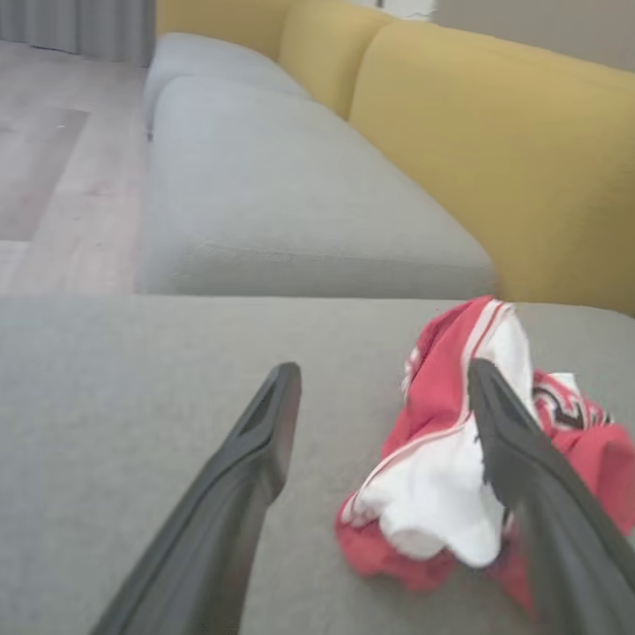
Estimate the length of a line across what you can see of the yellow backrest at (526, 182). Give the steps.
Real span: about 45.0 cm
Edge pixels: (499, 285), (561, 56)
Span in pixels = sqrt((561 - 499)^2 + (285 - 56)^2) = 237 px
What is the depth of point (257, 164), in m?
0.753
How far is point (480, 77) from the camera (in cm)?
92.5
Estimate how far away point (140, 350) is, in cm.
31.2
